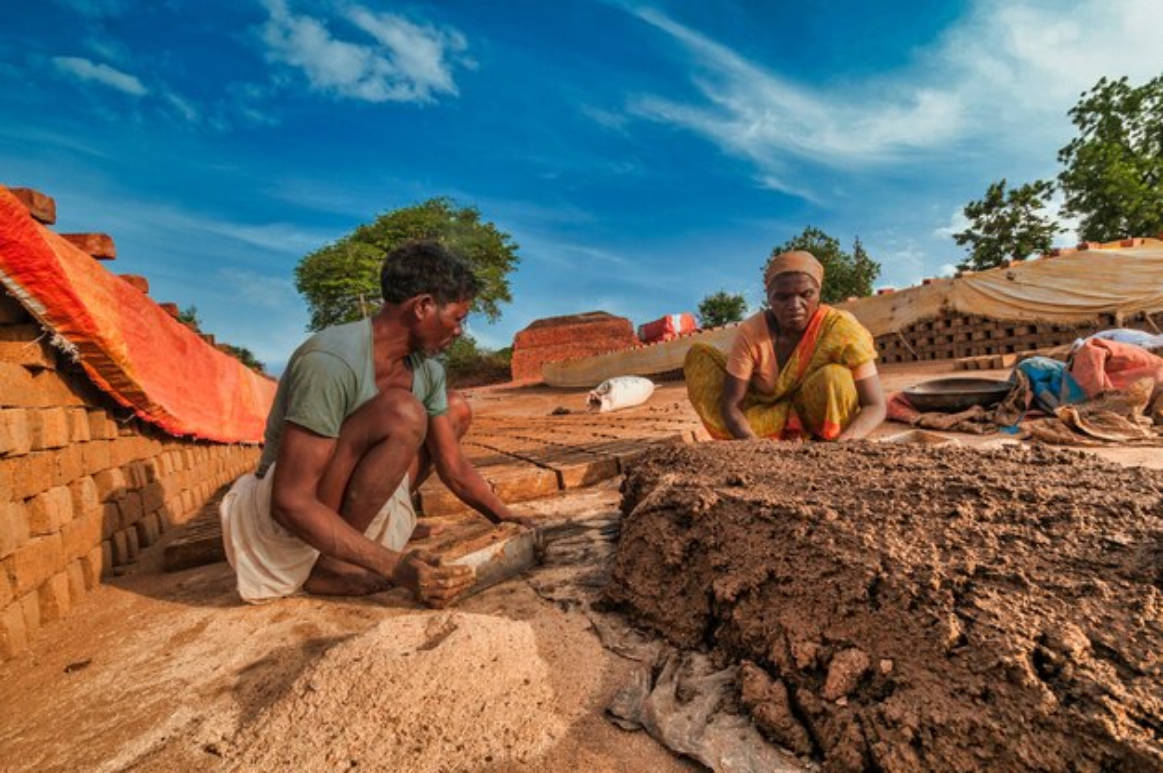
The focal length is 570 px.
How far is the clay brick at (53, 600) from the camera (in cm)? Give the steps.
Endpoints: (56, 573), (56, 619)
Actual span ≈ 15.5 cm
Span in the image = 619 - 573 = 46 px
Depth = focal length · actual span / span in the image = 570 · 15.5 / 46 = 192.1 cm
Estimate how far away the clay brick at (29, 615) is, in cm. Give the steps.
Endpoints: (28, 593), (34, 632)
Actual span ≈ 12.6 cm
Span in the image = √((34 - 28)² + (632 - 593)²) = 39 px
Depth = focal length · actual span / span in the image = 570 · 12.6 / 39 = 184.2 cm
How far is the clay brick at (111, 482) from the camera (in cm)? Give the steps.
Endpoints: (95, 488), (125, 480)
Actual span ≈ 13.4 cm
Span in the image = √((125 - 95)² + (488 - 480)²) = 31 px
Depth = focal length · actual span / span in the image = 570 · 13.4 / 31 = 246.4 cm
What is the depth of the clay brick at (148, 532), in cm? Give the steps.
Endpoints: (148, 513), (147, 548)
Actual span ≈ 17.2 cm
Span in the image = √((148 - 147)² + (548 - 513)²) = 35 px
Depth = focal length · actual span / span in the image = 570 · 17.2 / 35 = 280.1 cm
